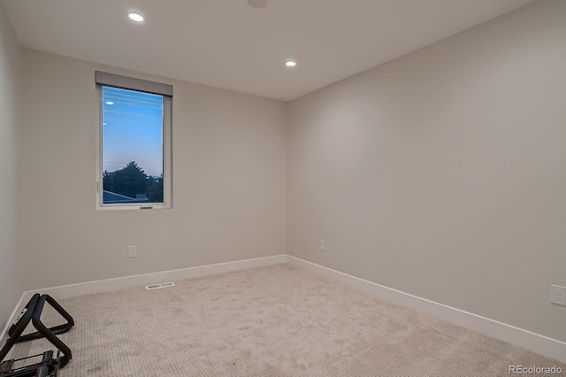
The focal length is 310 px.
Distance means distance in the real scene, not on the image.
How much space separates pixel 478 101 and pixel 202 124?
2.96m

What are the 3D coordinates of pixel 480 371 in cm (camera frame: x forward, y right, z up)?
(187, 121, -111)

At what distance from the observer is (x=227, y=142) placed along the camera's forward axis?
4.09m

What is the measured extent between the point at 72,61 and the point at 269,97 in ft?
7.69

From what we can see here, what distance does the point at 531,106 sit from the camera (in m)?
2.16

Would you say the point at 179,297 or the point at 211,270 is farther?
the point at 211,270

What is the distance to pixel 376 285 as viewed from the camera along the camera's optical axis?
10.6ft

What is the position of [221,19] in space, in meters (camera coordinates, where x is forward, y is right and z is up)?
(2.38, -0.48, 1.30)

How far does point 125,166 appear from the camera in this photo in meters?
3.52

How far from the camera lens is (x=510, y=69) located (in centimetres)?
225

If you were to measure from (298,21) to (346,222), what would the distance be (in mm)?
2182

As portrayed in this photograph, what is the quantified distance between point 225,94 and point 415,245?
292 cm

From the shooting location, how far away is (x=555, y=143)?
80.7 inches

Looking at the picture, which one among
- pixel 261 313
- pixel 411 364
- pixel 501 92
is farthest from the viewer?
pixel 261 313

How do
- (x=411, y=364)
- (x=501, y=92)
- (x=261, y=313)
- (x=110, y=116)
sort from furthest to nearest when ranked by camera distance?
1. (x=110, y=116)
2. (x=261, y=313)
3. (x=501, y=92)
4. (x=411, y=364)

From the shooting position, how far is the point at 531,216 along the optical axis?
7.06 ft

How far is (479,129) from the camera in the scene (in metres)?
2.42

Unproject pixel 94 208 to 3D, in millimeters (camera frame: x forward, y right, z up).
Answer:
(3234, -1989, -210)

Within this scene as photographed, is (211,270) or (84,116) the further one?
(211,270)

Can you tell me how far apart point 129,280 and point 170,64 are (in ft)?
7.83

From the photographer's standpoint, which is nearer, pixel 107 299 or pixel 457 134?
pixel 457 134

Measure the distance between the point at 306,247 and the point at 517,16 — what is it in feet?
10.5

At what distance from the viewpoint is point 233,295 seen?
3182 mm
